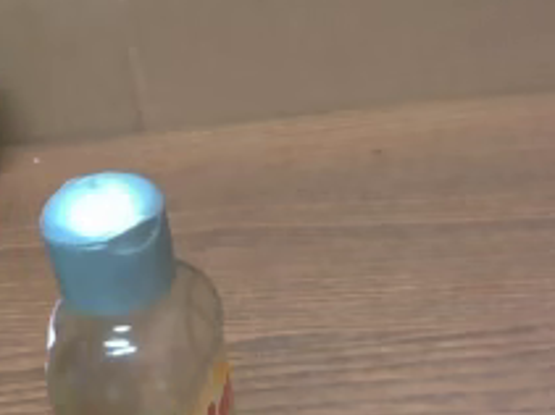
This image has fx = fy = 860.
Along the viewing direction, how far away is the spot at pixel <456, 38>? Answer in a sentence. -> I'd estimate 60.6 centimeters.
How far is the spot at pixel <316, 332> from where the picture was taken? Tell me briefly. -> Depth: 41.8 centimeters.
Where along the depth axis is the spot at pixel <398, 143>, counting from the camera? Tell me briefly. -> Roughly 58.1 centimeters from the viewpoint.
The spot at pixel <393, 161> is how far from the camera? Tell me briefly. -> Somewhere near 55.9 centimeters.
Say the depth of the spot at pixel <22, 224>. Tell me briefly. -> Roughly 54.4 centimeters from the viewpoint.
